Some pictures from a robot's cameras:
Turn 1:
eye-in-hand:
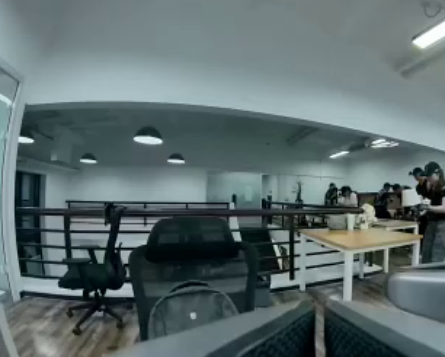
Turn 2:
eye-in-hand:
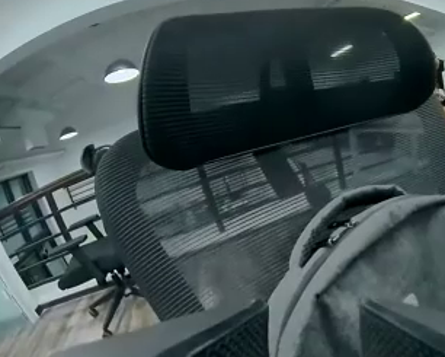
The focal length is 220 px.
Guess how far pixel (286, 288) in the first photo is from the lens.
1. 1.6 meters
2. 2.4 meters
2

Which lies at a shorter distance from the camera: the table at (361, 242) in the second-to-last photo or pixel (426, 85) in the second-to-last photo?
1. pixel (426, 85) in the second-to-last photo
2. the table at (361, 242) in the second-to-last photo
2

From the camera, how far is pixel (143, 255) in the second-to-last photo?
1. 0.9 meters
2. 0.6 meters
1

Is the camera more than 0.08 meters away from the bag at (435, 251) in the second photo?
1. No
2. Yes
2

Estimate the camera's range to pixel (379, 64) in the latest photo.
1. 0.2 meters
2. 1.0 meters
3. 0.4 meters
1

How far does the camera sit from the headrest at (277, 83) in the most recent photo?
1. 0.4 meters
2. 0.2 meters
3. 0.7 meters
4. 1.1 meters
2

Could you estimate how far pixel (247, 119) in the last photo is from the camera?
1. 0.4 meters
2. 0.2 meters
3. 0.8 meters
2

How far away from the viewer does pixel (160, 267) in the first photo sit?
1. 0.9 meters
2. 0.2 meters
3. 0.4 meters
1

